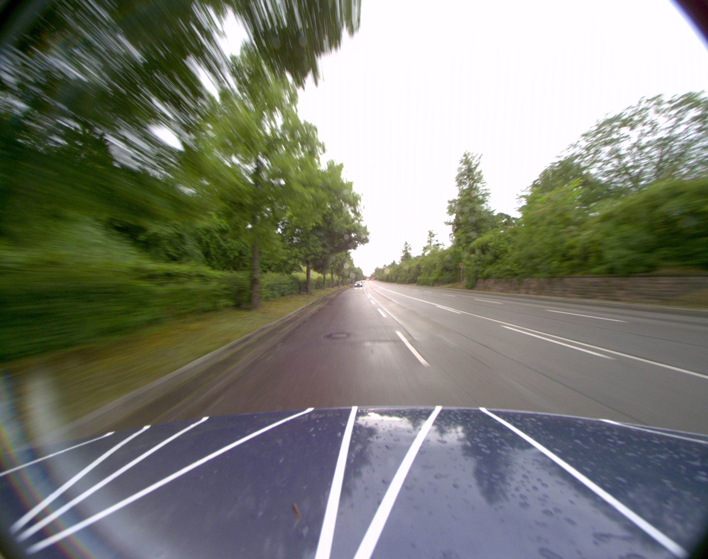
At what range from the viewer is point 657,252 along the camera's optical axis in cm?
1069

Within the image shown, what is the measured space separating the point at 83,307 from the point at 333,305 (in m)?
13.6

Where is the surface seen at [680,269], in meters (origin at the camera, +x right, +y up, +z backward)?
(12.89, 0.49, -9.85)

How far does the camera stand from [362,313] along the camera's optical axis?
12484 mm

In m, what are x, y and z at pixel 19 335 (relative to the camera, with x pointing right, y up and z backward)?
(-4.34, -0.68, -3.21)

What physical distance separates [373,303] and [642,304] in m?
12.6

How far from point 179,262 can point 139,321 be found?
9817mm

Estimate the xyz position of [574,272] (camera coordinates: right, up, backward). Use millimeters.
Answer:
(12326, 530, -13975)

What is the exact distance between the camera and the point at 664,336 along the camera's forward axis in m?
6.34

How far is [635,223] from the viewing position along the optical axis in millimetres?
11566

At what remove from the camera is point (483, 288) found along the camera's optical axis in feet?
74.7

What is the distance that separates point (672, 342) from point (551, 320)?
10.6 ft

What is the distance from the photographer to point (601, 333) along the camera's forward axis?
693cm

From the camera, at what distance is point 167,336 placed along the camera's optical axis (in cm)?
540

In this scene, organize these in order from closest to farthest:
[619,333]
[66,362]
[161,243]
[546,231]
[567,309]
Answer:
1. [66,362]
2. [619,333]
3. [567,309]
4. [161,243]
5. [546,231]

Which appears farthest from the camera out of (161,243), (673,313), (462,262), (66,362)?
(462,262)

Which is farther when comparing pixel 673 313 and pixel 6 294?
pixel 673 313

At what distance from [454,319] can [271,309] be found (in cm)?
776

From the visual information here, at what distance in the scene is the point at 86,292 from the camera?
13.6ft

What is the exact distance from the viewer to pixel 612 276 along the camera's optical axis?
468 inches

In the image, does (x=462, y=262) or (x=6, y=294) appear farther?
(x=462, y=262)

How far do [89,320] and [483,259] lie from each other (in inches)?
989

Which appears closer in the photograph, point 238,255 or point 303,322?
point 303,322
